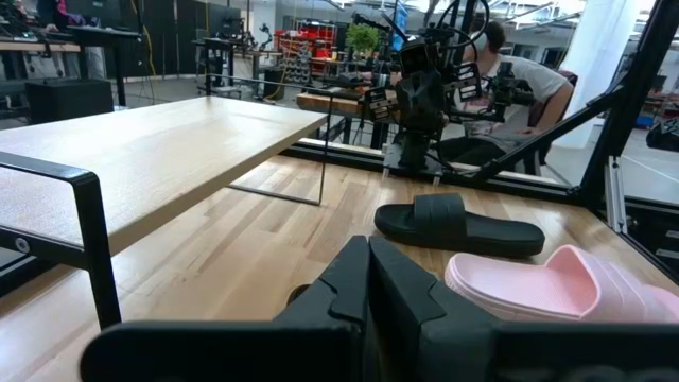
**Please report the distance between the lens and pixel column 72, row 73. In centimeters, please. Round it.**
330 cm

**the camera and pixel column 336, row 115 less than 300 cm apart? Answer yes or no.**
yes

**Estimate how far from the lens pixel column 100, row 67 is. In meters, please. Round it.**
3.71 m

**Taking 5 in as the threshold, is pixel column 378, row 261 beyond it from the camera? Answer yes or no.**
no

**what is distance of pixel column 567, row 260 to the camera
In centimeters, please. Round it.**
40 cm

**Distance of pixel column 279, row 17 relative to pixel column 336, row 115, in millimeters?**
3340 mm

